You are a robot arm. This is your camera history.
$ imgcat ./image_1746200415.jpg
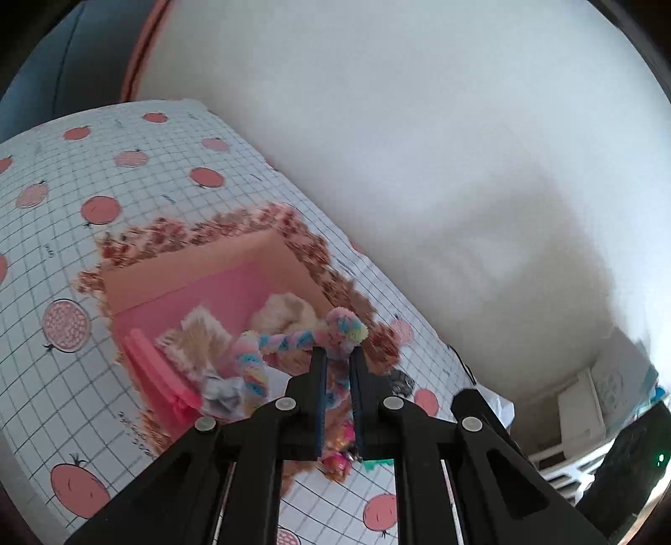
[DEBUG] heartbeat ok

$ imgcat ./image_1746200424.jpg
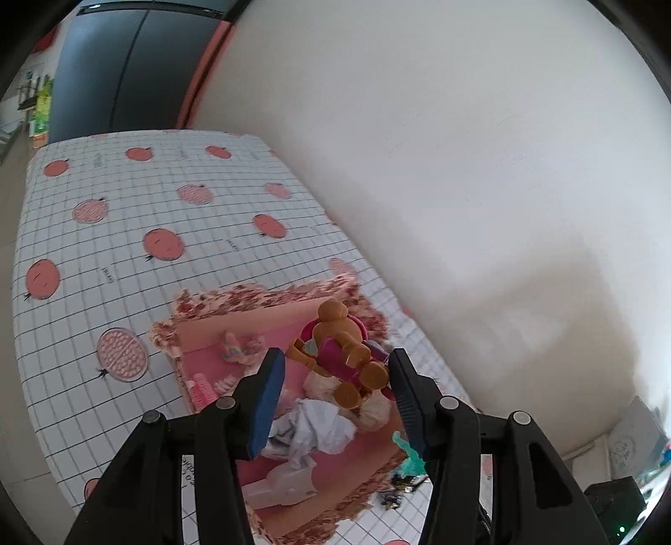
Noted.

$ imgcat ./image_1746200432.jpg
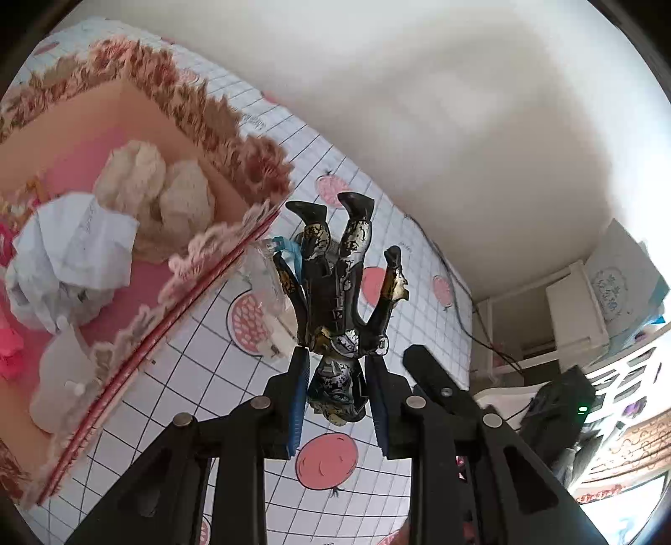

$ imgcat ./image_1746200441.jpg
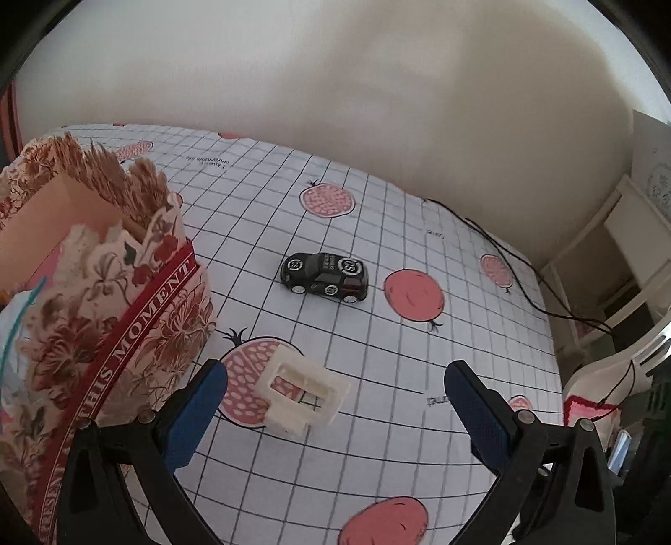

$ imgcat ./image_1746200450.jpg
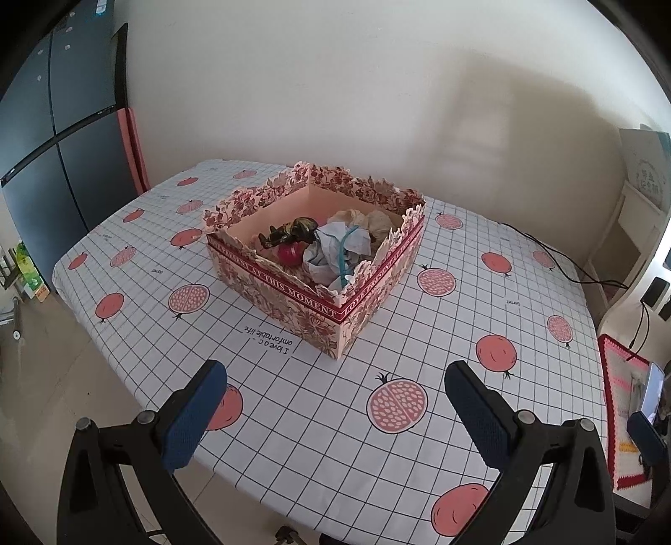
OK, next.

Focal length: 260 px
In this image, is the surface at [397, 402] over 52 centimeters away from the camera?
no
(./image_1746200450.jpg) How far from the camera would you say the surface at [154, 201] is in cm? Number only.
62.1
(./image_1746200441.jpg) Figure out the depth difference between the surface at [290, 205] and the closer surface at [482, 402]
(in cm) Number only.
22.0
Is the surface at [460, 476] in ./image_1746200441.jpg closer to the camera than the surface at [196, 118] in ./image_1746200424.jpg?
yes
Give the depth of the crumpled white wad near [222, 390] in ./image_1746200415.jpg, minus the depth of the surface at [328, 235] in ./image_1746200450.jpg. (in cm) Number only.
-15.1
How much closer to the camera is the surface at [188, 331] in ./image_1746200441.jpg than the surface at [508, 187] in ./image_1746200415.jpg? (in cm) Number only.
24.5
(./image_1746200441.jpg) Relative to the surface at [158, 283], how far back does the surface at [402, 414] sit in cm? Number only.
10.2
